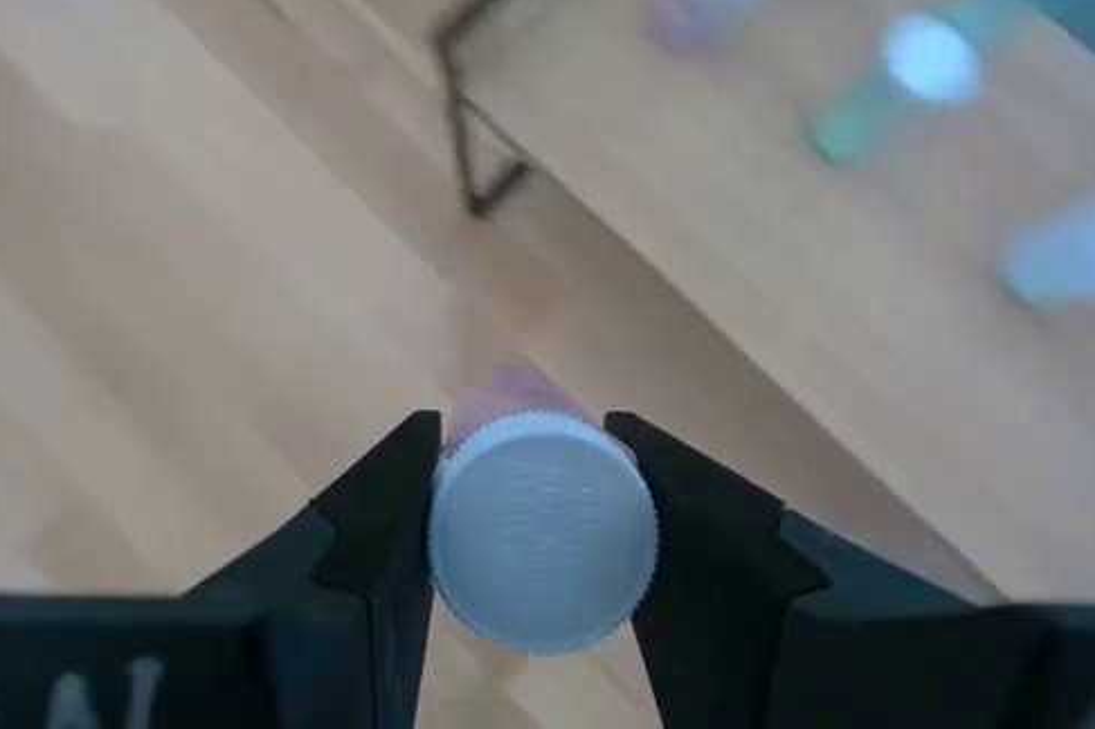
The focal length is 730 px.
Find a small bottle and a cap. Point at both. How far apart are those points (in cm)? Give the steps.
Small bottle: at (929, 75), depth ≈ 23.1 cm
Cap: at (543, 511), depth ≈ 7.8 cm
Gap across the image ≈ 17.4 cm
Depth gap = 23.1 - 7.8 = 15.3 cm
Straight-line distance = √(gap across the image² + depth gap²) = √(17.4² + 15.3²) = 23.2 cm
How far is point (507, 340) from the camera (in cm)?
42.9
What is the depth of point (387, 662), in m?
0.066
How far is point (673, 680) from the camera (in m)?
0.081
